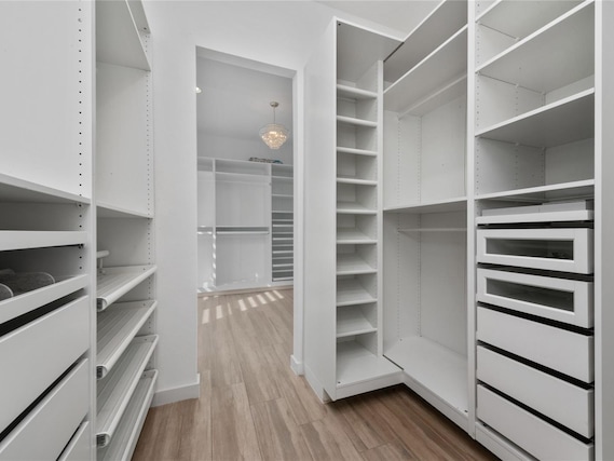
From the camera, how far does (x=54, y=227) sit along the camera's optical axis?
87 centimetres

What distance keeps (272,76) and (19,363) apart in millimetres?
3209

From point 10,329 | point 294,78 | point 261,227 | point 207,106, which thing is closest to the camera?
point 10,329

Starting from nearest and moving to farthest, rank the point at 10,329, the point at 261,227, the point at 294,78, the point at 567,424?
1. the point at 10,329
2. the point at 567,424
3. the point at 294,78
4. the point at 261,227

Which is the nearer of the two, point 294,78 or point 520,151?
point 520,151

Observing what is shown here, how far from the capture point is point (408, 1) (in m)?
2.10

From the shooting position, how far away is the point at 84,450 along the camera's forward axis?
0.87 m

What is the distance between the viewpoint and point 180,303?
1.77 metres

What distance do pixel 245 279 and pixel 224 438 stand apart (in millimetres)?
3459

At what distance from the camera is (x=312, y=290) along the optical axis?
6.25 ft

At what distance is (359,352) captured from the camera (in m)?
1.96

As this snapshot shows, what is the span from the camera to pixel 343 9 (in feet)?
7.23

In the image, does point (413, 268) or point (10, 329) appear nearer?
point (10, 329)

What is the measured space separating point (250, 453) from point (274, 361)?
0.93 m

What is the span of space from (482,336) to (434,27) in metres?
1.80

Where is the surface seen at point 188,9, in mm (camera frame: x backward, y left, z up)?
(-1777, 771, 1443)

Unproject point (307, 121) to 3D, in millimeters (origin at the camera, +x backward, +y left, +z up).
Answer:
(-1978, -3, 808)

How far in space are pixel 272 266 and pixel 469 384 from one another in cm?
383

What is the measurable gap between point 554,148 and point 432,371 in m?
1.51

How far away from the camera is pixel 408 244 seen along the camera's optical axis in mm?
2209

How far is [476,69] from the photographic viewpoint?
1.28 meters

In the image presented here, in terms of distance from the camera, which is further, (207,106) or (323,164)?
(207,106)

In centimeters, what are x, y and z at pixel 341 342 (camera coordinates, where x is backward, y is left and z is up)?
(-213, -28, -90)
